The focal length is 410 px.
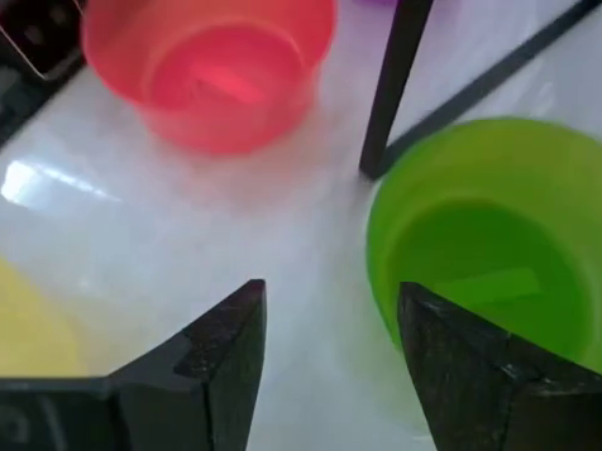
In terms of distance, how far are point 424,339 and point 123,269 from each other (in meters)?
0.145

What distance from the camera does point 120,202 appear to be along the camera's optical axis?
0.650 feet

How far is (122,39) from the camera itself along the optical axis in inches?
8.59

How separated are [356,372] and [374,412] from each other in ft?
0.054

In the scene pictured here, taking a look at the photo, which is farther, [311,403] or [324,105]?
[324,105]

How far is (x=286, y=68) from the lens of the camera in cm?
22.5

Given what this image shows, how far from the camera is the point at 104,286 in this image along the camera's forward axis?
18.2 centimetres

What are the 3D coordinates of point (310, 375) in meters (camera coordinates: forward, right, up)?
(0.165, 0.004, -0.061)

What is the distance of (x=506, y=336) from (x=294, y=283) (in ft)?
0.380

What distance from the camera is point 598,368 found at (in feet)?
0.525

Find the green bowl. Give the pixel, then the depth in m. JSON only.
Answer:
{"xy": [520, 277], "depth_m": 0.179}

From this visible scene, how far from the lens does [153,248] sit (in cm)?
18.8

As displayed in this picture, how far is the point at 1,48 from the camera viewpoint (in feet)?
0.691

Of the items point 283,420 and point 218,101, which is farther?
point 218,101

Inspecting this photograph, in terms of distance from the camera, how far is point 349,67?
0.228 meters

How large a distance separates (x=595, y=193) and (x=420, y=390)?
142 mm

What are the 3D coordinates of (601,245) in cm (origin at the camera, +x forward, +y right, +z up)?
(17.5, 13.0, -0.9)
